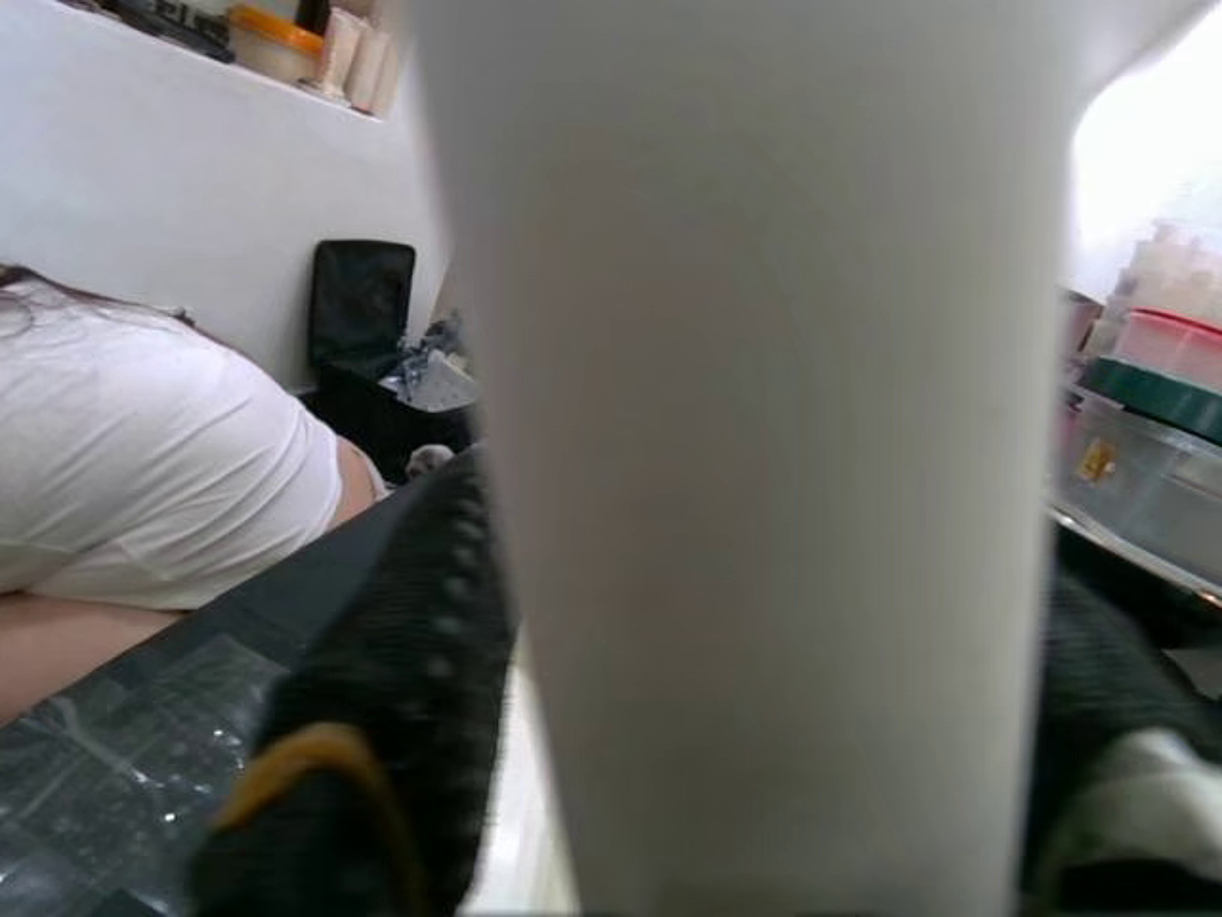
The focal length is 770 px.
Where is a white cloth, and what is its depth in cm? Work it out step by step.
Position in the image: (163, 472)
Edge pixels: (170, 319), (170, 608)
Span in pixels = 608 − 319 = 289 px
Real span ≈ 31.4 cm
Distance from the camera = focal length × real span ÷ span in pixels = 770 × 31.4 ÷ 289 = 83.7 cm
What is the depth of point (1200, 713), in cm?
6.3
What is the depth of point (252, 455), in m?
0.84
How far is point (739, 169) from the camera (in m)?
0.05
